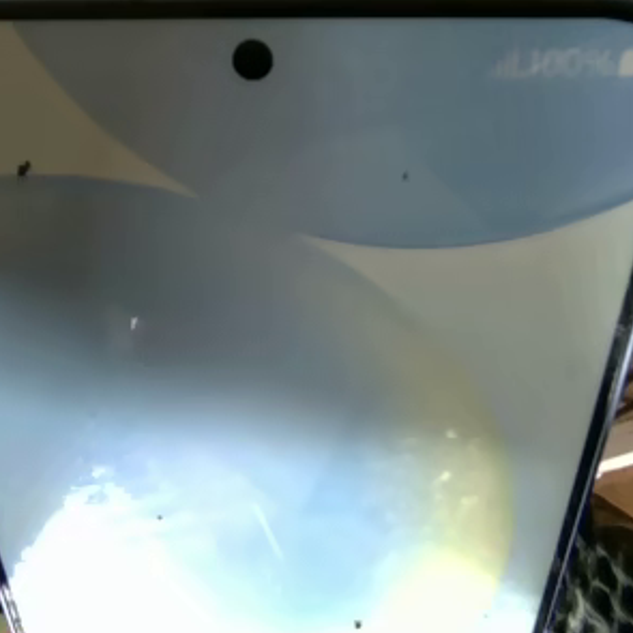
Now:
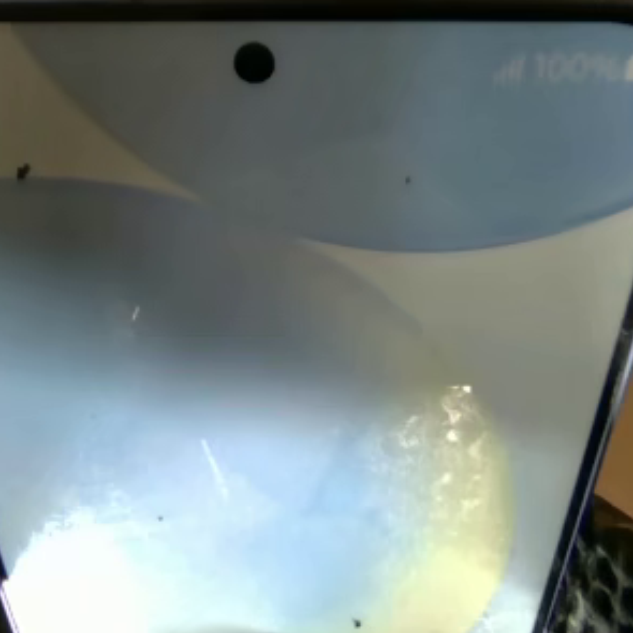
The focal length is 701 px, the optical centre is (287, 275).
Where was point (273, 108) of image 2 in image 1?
moved
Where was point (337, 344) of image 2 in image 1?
moved
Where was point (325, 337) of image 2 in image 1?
moved
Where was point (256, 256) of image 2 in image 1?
moved
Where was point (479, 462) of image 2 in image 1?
moved
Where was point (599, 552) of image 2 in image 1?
on the gripper
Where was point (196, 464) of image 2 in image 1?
moved
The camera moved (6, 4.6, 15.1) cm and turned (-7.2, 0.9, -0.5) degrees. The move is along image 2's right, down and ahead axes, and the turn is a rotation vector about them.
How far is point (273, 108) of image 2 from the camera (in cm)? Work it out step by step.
Match in image 1: it moved, so can't triangulate
Depth by eye: about 6.2 cm
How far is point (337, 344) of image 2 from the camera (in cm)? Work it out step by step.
Match in image 1: it moved, so can't triangulate
Depth by eye: about 7.3 cm
